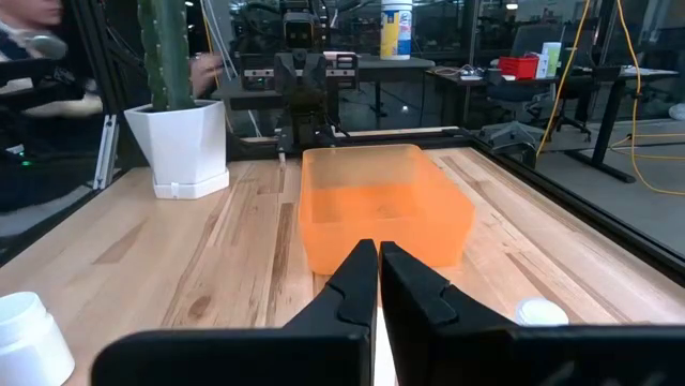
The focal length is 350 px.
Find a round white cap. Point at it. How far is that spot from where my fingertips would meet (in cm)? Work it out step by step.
Where the fingertips would meet: at (380, 253), depth ≈ 10.9 cm
Round white cap: at (538, 312), depth ≈ 23.4 cm
Ahead = object depth - fingertip depth = 23.4 - 10.9 = 12.5 cm
Right of the fingertips ≈ 12.0 cm
Down from the fingertips ≈ 6.2 cm
Distance = √(ahead² + right² + down²) = √(12.5² + 12.0² + 6.2²) = 18.4 cm
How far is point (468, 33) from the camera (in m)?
3.141
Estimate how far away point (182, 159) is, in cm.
53.5
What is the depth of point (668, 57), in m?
3.318
